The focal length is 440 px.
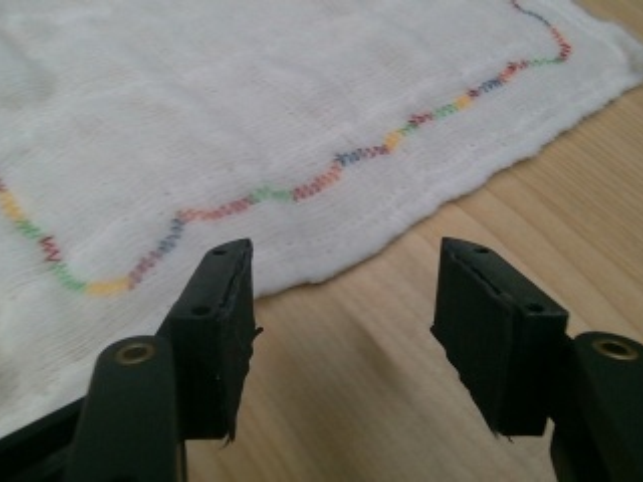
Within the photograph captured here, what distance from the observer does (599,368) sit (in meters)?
0.062

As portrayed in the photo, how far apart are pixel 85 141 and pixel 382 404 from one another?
124 mm

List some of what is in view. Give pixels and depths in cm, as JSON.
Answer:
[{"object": "cloth", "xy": [135, 121], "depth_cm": 14.7}]

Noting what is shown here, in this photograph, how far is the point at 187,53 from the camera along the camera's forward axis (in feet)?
0.540

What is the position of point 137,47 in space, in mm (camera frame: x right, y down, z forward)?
(-70, -74, 163)

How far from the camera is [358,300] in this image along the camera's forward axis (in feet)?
0.429

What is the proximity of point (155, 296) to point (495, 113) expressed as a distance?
14.1 cm

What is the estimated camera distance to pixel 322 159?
0.490 ft

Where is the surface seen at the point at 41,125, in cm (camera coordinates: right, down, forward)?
(-9.4, -3.9, 14.3)

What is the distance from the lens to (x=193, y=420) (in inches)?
2.76

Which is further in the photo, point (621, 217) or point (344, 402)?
point (621, 217)

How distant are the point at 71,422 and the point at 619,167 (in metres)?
0.191

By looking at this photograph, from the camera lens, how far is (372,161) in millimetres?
153

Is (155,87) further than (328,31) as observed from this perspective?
No

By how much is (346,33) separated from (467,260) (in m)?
0.132

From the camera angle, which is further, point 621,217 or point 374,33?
point 374,33

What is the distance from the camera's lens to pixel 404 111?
6.53 inches

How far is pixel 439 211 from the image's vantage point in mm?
148
